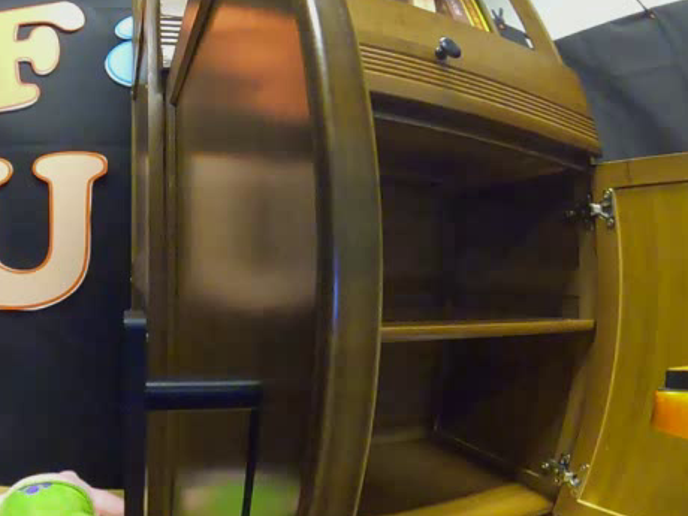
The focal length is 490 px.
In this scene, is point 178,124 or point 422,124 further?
point 422,124

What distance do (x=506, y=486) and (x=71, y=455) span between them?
2.466 feet

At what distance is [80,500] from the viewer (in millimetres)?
448

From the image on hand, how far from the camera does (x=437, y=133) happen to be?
1.583 feet

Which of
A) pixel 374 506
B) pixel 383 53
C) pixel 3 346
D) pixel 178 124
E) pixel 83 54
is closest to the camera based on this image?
pixel 178 124

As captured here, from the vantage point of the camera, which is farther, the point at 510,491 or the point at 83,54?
the point at 83,54

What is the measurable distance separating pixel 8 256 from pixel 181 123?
1.766 feet

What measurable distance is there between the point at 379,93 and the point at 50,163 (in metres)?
0.577

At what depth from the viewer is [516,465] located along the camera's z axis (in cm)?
65.1

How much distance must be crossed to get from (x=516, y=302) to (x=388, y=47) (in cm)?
46.4

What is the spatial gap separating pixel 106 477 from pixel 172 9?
85.4 cm

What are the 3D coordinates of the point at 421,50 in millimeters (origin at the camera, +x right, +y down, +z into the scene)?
(102, -236, 455)

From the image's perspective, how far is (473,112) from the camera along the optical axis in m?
0.472

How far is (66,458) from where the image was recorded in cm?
68.3

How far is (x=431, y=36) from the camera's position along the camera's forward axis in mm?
470

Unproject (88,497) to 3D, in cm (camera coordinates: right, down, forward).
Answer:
(-29.5, 34.8, 46.8)

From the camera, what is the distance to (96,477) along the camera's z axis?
2.317 ft

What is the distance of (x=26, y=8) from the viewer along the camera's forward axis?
0.685 m

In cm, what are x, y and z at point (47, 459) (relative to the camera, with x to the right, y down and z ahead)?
(-50.8, 42.2, 66.6)

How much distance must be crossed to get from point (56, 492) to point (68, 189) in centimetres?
54.7

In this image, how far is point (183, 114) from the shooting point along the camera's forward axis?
321 mm

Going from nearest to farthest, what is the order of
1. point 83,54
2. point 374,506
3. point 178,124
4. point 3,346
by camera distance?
point 178,124 < point 374,506 < point 3,346 < point 83,54

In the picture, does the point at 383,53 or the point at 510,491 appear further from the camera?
the point at 510,491
